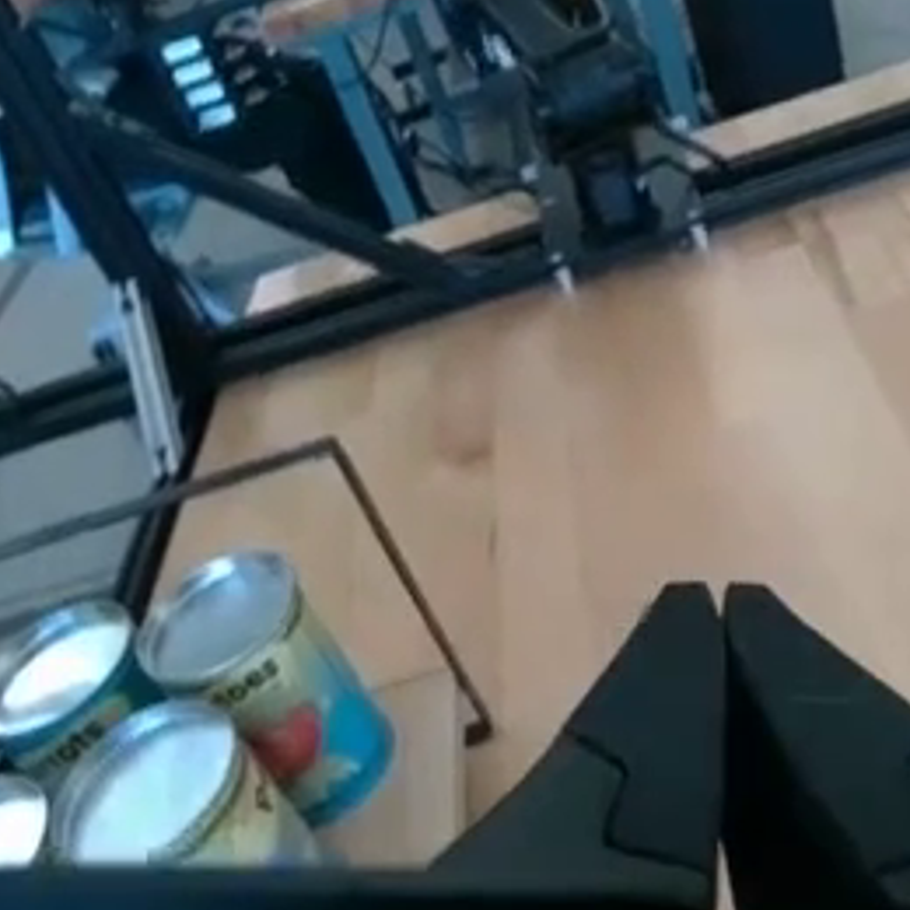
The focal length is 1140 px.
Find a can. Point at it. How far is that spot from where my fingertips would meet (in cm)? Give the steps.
Where the fingertips would meet: pixel (707, 662), depth ≈ 10.9 cm
Can: pixel (232, 645), depth ≈ 42.6 cm
Ahead = object depth − fingertip depth = 42.6 − 10.9 = 31.7 cm
Right of the fingertips ≈ -14.7 cm
Down from the fingertips ≈ 4.8 cm
Straight-line distance = √(ahead² + right² + down²) = √(31.7² + (-14.7)² + 4.8²) = 35.3 cm
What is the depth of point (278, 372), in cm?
90.5
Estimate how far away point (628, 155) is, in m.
0.843
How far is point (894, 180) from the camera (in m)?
0.847
